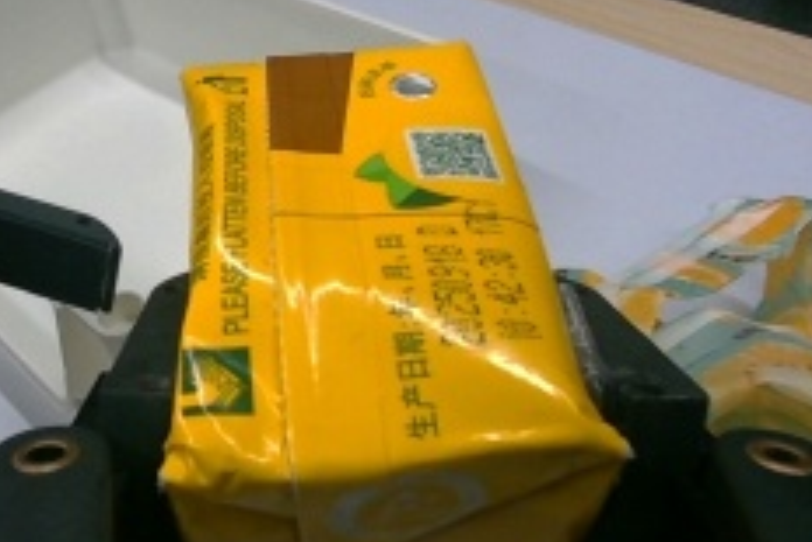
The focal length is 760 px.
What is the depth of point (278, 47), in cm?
40.5
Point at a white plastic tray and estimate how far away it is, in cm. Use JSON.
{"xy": [50, 50], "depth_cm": 49.1}
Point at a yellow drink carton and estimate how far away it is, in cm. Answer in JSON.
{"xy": [393, 452], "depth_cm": 6.1}
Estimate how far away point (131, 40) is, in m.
0.509
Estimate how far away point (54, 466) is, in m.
0.063
